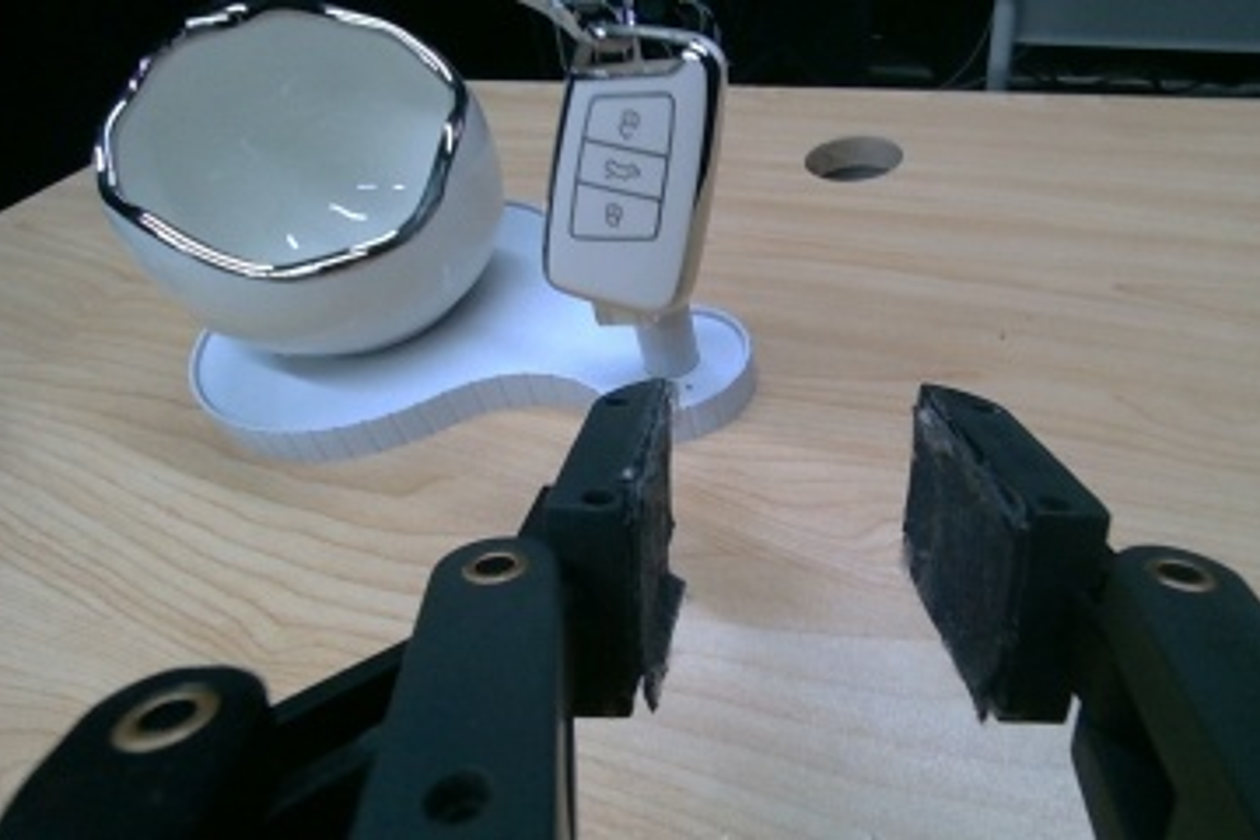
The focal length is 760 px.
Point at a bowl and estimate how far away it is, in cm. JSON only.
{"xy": [295, 159], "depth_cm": 31.1}
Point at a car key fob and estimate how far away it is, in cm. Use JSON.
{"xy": [645, 78], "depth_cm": 16.8}
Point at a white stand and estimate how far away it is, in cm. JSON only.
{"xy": [516, 351], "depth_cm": 29.1}
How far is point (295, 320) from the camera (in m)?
0.257
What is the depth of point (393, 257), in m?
0.255
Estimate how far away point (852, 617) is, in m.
0.206
